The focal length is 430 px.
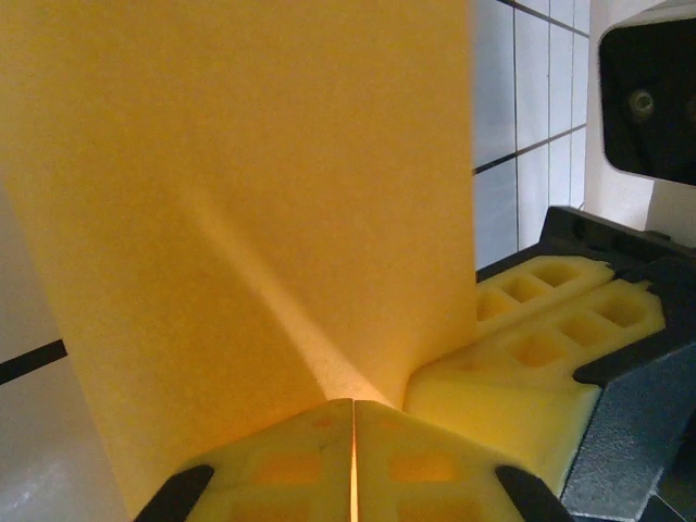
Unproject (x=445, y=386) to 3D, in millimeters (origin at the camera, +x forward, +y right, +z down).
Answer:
(98, 23, 28)

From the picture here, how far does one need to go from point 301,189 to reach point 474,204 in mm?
193

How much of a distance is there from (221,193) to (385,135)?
1.57 inches

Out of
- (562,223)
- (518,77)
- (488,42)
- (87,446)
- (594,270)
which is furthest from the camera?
(518,77)

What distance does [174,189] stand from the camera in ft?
0.267

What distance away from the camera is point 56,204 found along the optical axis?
7.6 cm

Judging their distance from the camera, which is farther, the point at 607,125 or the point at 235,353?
the point at 607,125

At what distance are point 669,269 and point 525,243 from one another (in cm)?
25.5

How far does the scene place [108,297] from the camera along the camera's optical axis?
0.265 feet

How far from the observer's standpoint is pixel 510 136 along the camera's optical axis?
306mm

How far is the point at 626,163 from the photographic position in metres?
0.132

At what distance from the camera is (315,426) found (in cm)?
7.7

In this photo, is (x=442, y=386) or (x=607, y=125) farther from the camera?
(x=607, y=125)

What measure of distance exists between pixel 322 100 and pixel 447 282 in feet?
0.171

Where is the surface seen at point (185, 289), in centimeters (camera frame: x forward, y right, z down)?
(8.5, -3.2, 0.5)

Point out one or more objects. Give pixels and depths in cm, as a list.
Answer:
- shared orange-yellow paper (250, 196): 8.7 cm

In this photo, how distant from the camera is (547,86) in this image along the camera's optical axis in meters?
0.376

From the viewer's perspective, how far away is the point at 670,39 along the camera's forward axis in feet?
0.346
